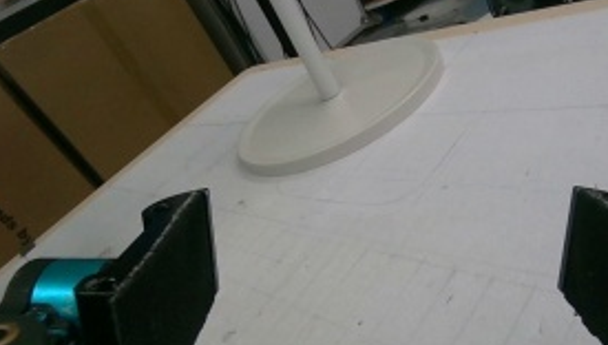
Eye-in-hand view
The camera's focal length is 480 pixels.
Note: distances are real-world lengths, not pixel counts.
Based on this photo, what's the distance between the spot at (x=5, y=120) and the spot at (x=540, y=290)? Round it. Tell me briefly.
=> Estimated: 2.0 meters.
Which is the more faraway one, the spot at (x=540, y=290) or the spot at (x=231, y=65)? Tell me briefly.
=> The spot at (x=231, y=65).
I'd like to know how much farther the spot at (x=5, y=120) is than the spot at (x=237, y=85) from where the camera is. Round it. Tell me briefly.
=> 1.1 meters.
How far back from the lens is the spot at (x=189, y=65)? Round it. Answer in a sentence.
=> Its depth is about 2.2 meters.
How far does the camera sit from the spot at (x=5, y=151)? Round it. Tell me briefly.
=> 1.8 meters, roughly.
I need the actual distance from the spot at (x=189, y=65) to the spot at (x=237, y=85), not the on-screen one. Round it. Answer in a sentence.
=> That's roughly 1.5 meters.
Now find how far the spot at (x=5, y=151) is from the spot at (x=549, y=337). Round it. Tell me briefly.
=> About 2.0 meters apart.
